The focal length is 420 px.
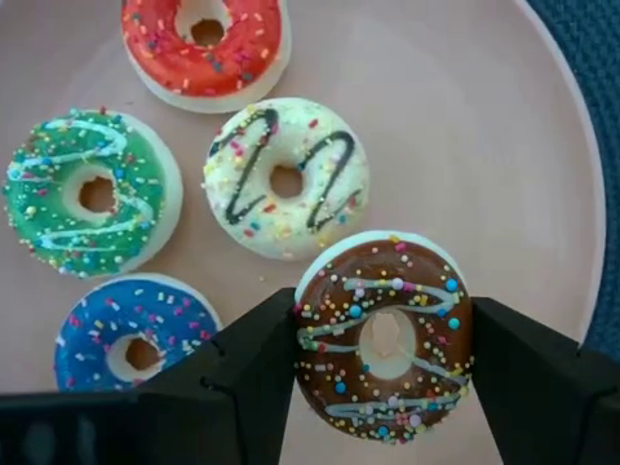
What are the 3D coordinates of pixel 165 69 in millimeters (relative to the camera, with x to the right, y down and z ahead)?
(-40, -46, 121)

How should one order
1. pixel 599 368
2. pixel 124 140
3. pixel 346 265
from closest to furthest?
pixel 599 368 → pixel 346 265 → pixel 124 140

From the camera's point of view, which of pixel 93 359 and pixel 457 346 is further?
pixel 93 359

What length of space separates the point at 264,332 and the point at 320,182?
2.11 inches

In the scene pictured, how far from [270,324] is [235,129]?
2.37 inches

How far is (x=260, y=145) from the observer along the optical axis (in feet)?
0.39

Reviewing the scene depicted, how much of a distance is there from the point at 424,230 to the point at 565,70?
64 millimetres

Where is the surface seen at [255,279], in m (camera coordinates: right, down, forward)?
(-0.017, 0.015, 0.138)

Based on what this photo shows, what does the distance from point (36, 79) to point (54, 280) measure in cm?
6.1

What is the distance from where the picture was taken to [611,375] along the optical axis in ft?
0.20

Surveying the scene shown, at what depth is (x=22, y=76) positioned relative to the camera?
13.0 centimetres

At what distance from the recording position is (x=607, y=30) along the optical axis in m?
0.15

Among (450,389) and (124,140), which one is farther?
(124,140)

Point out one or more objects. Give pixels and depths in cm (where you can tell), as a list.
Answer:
- green donut (92, 193): 12.8 cm
- red-orange donut (204, 43): 12.9 cm
- cream donut (288, 177): 12.9 cm
- blue donut (134, 335): 12.4 cm
- pink plate (499, 155): 13.5 cm
- brown donut (382, 339)

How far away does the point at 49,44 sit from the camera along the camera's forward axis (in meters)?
0.13

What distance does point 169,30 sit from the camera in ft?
0.40

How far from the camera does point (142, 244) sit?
0.392 ft

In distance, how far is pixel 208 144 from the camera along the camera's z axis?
13.7 cm
